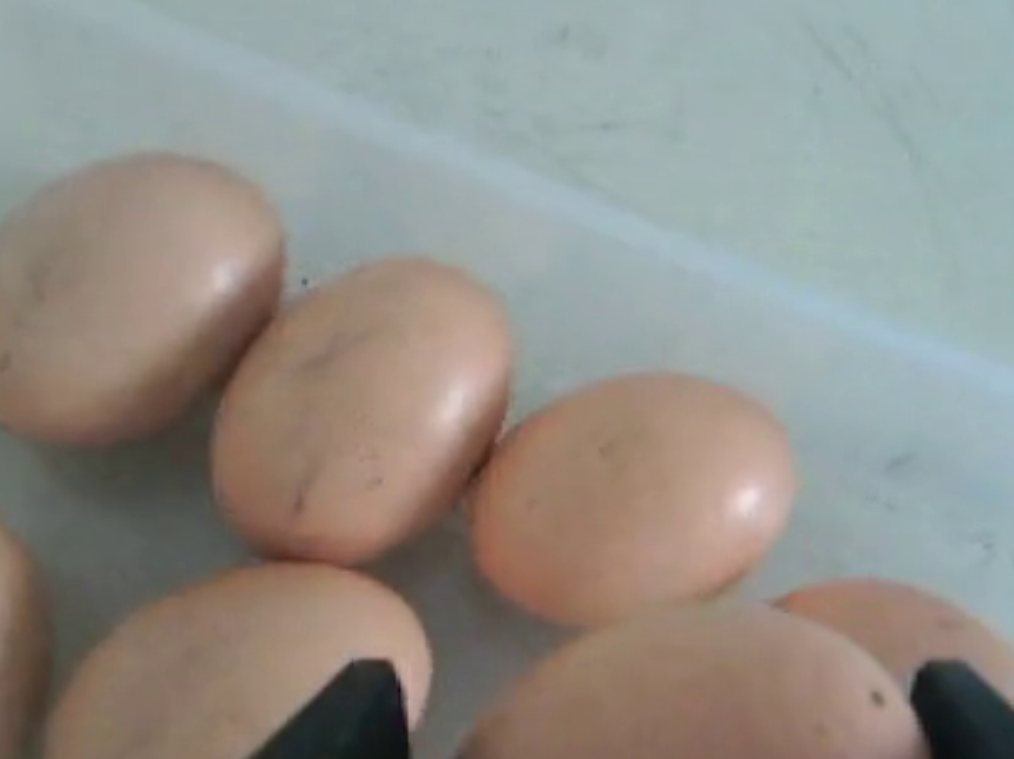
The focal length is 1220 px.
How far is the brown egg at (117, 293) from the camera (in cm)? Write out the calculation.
True span ≈ 5.4 cm
Edges: (10, 429), (218, 165)
Span in the image = √((218 − 10)² + (429 − 165)²) = 336 px
Distance = focal length × true span / span in the image = 1220 × 5.4 / 336 = 19.6 cm
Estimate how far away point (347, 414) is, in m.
0.198
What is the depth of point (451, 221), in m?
0.255
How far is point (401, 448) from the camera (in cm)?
19.8
